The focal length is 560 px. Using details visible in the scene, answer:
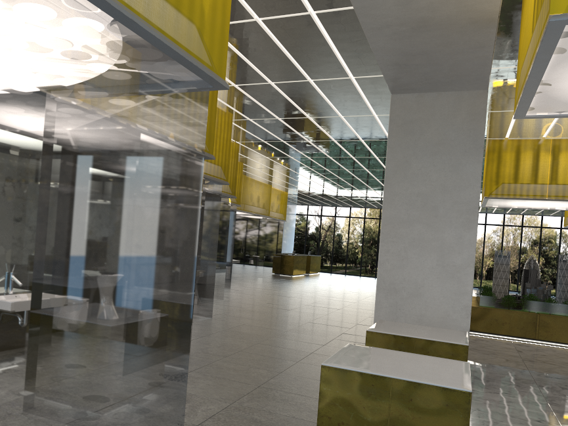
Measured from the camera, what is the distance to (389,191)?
11745 millimetres

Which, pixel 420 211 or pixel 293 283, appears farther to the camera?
pixel 293 283

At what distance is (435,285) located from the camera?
11400 millimetres

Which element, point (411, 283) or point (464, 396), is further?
point (411, 283)

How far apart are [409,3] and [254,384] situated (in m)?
5.86

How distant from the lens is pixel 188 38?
16.5 ft

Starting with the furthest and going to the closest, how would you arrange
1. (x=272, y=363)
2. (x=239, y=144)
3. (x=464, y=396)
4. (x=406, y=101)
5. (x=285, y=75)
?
(x=239, y=144) > (x=285, y=75) > (x=406, y=101) > (x=272, y=363) > (x=464, y=396)

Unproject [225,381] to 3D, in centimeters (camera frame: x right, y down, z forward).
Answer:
(-93, 273, 906)

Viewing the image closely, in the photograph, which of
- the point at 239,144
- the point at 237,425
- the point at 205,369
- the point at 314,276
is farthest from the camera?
the point at 314,276

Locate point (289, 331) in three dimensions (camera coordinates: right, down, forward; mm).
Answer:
(131, 3125, 15133)

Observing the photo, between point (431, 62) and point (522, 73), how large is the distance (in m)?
2.76

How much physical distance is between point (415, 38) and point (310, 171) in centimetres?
1984

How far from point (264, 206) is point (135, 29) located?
31.1 meters

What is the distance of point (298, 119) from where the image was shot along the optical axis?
1681 cm

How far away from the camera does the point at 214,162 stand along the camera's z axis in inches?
601

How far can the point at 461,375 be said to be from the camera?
6.05m

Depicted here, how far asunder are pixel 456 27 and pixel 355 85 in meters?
5.03

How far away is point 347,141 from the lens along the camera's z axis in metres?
20.1

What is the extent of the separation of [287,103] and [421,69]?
5190 mm

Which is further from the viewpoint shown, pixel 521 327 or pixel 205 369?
pixel 521 327

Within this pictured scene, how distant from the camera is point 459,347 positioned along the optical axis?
8.29 m

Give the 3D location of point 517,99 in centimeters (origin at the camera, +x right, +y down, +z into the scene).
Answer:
(269, -134, 765)

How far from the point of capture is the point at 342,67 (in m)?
12.0
